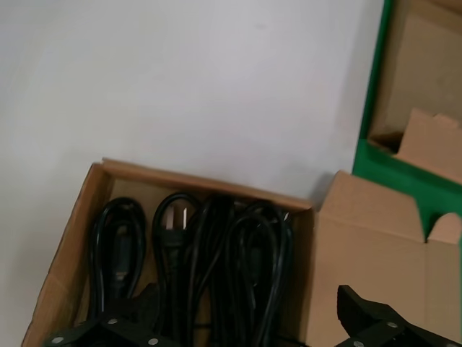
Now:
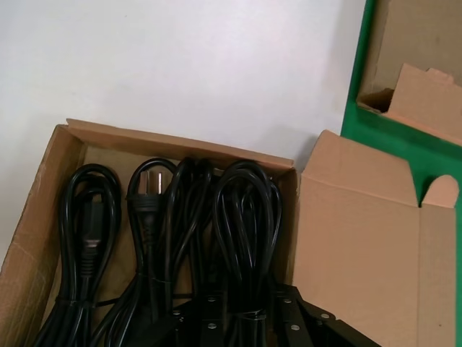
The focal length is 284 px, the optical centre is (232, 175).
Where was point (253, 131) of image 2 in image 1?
[270, 167]
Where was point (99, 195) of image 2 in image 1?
[125, 226]
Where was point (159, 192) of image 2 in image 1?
[184, 228]
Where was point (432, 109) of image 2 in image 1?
[439, 152]
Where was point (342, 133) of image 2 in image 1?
[354, 169]
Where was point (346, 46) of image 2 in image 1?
[357, 87]
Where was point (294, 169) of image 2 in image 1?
[311, 209]
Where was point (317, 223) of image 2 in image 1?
[331, 260]
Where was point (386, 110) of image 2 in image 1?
[396, 152]
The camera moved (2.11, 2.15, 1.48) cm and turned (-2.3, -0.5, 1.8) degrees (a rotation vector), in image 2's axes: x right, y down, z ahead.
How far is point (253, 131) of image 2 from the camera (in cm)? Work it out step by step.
In image 1: (270, 167)
Lens distortion: small
Without the rotation = (270, 167) rotated by (2.3, 0.5, -1.8) degrees = (272, 154)
Shift in y = 154 - 131 = 23 px
Pixels from centre = 154 - 175 = -21 px
Depth = (focal length * move down - pixels from centre * move ahead) / shift = (284 * 2.15 - (-21) * 1.48) / 23 = (610.6 - (-31.08)) / 23 = 641.68 / 23 = 27.9 cm
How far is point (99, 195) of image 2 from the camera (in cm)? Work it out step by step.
In image 1: (125, 226)
Lens distortion: small
Without the rotation = (125, 226) rotated by (2.3, 0.5, -1.8) degrees = (130, 217)
Shift in x = 130 - 99 = 31 px
Pixels from centre = 130 - 232 = -102 px
Depth = (focal length * move right - pixels from centre * move ahead) / shift = (284 * 2.11 - (-102) * 1.48) / 31 = (599.24 - (-150.96)) / 31 = 750.2 / 31 = 24.2 cm
